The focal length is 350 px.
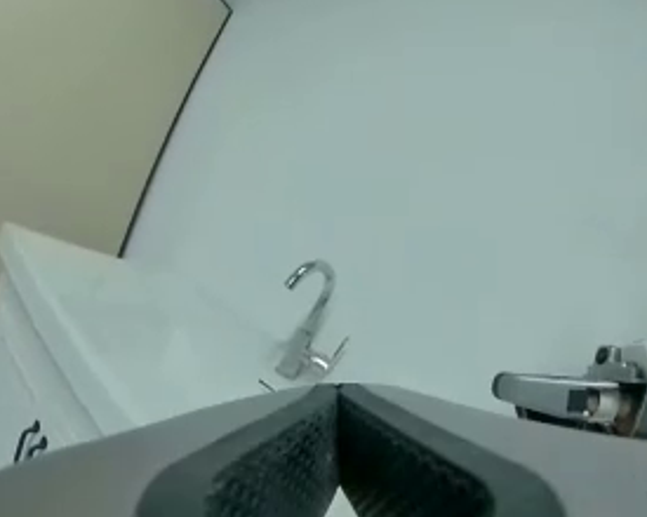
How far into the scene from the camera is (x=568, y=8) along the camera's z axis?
729 mm

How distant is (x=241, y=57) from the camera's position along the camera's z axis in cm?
116.9

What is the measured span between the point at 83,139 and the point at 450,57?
110.9cm

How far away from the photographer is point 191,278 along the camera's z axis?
1028 mm

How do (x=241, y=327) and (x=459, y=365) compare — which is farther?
(x=241, y=327)

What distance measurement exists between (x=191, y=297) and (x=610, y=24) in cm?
137.2

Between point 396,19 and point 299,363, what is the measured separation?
3.346 ft

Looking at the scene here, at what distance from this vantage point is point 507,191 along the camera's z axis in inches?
28.50

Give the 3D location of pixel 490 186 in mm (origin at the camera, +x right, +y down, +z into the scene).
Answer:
(376, -157, 740)

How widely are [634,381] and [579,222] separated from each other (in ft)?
1.75

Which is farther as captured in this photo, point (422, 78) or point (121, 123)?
point (121, 123)

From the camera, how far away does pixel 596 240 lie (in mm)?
628

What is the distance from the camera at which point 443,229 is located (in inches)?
30.17

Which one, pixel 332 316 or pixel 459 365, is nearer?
pixel 459 365

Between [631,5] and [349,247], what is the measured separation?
107.3 centimetres

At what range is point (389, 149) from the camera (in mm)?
858

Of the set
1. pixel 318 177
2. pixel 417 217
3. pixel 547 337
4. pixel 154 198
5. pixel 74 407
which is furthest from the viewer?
pixel 154 198

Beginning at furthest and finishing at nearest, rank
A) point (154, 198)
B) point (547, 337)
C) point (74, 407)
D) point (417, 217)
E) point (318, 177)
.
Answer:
1. point (154, 198)
2. point (318, 177)
3. point (417, 217)
4. point (547, 337)
5. point (74, 407)

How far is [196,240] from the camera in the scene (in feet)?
3.43

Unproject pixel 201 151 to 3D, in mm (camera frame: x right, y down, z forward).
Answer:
(-415, -354, 1128)

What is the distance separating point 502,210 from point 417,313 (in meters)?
0.29

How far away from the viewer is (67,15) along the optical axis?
2.480 ft

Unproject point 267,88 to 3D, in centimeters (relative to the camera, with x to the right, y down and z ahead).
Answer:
(-19.0, -55.8, 107.7)
